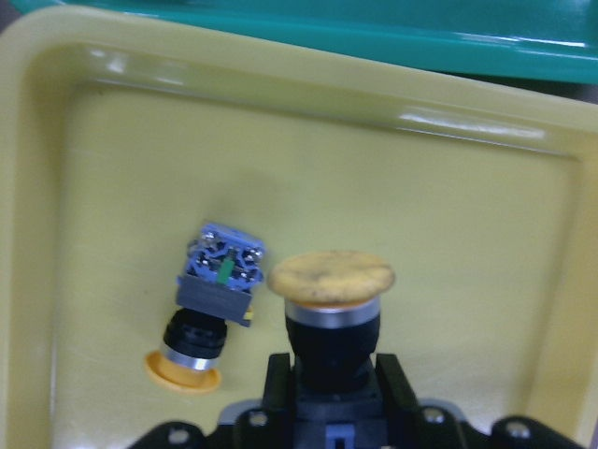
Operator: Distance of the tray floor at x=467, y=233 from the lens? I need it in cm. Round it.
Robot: 25 centimeters
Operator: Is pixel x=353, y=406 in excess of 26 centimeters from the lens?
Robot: no
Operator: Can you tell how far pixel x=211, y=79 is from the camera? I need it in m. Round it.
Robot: 0.19 meters
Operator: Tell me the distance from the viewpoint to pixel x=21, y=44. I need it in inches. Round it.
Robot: 6 inches
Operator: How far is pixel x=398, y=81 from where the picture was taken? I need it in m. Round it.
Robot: 0.19 meters
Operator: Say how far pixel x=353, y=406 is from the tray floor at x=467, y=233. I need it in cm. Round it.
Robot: 15 centimeters
